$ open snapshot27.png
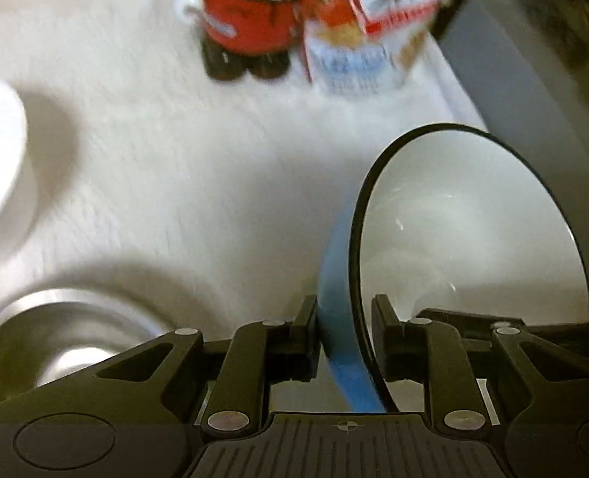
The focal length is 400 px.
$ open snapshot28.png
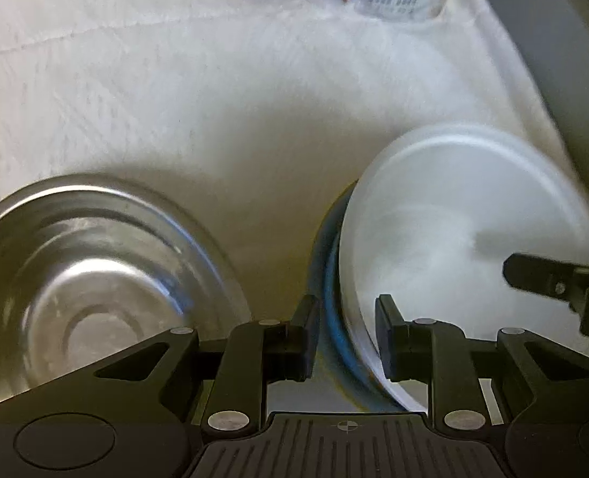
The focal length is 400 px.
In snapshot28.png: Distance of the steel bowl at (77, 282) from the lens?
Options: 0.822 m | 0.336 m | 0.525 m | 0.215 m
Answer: 0.215 m
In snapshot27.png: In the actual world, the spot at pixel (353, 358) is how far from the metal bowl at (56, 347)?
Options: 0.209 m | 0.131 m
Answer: 0.209 m
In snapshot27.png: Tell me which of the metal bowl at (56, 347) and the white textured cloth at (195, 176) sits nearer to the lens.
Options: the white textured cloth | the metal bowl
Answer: the metal bowl
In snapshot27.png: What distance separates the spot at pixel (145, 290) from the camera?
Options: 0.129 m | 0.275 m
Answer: 0.275 m
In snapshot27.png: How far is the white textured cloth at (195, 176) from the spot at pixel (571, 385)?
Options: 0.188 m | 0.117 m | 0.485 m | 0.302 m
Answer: 0.302 m
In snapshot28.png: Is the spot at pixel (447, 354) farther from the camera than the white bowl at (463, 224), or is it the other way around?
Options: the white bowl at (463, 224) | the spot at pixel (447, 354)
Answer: the white bowl at (463, 224)
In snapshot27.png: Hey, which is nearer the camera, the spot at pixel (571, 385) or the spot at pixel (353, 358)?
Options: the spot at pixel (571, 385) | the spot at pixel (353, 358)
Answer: the spot at pixel (571, 385)
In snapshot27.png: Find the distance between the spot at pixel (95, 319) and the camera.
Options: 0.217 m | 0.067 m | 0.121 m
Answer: 0.217 m
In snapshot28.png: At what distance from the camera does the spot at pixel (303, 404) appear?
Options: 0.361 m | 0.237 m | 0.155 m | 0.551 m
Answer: 0.237 m
